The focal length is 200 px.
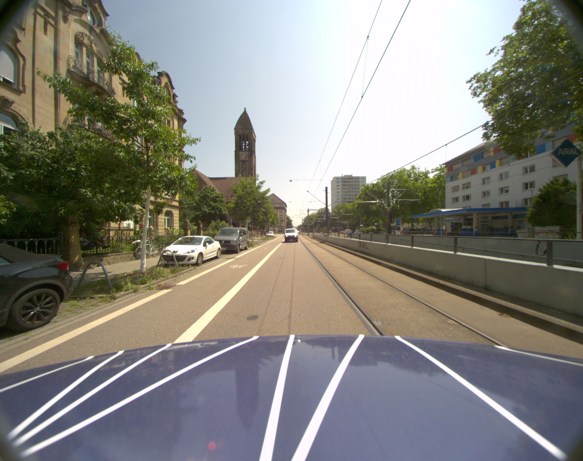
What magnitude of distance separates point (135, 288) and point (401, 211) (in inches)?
2766

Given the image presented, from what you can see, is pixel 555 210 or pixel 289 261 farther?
pixel 555 210

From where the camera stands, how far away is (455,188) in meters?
52.0

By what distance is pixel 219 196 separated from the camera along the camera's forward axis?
4644 cm

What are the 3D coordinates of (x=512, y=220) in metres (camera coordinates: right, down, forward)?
(40.90, -2.33, 38.18)

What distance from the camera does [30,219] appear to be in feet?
22.2

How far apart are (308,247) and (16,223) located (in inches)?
661

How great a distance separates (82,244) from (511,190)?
2324 inches

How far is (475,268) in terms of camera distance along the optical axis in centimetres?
474

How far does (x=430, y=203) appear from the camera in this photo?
60748mm

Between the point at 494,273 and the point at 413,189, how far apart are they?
65.7 m

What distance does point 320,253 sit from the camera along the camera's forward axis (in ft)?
49.5

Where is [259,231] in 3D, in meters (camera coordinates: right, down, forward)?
(-8.28, -0.35, 50.74)

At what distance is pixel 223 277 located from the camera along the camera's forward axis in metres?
7.92

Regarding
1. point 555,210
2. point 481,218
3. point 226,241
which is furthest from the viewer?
point 481,218

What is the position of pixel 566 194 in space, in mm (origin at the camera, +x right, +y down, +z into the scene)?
(26067, -3625, 19528)

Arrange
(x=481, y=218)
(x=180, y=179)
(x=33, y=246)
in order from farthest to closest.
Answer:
(x=481, y=218) > (x=33, y=246) > (x=180, y=179)

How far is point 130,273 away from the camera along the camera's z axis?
27.2 feet

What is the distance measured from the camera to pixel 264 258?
13039mm

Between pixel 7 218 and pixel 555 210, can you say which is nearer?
pixel 7 218

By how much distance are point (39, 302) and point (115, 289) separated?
188cm

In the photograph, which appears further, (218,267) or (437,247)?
(437,247)

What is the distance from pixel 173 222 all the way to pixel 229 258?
1526 cm
